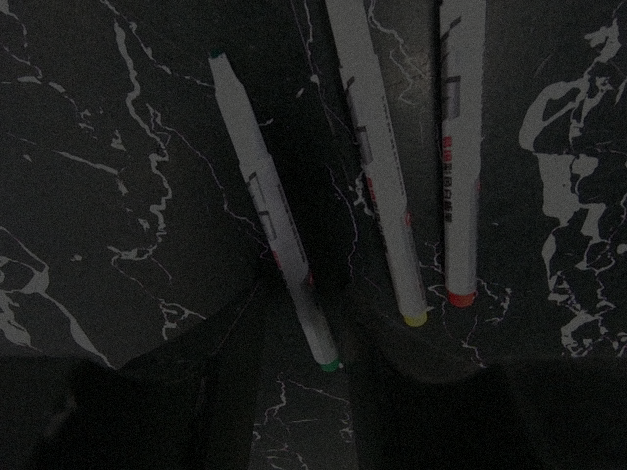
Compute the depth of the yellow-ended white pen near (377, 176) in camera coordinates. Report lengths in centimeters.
11.2 centimetres.

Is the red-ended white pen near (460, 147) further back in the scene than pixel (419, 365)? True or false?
True.

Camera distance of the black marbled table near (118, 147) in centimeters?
11.4 centimetres.

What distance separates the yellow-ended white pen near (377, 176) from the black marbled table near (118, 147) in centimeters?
7.8 centimetres.

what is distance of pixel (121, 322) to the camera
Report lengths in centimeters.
16.0 centimetres.

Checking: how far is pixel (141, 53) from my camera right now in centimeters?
9.9 centimetres.

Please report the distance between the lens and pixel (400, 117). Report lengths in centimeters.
11.0 centimetres.

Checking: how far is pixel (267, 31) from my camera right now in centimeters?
9.7 centimetres.

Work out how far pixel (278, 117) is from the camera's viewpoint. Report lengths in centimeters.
11.0 centimetres.

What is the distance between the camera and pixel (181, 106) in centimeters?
10.7 centimetres.

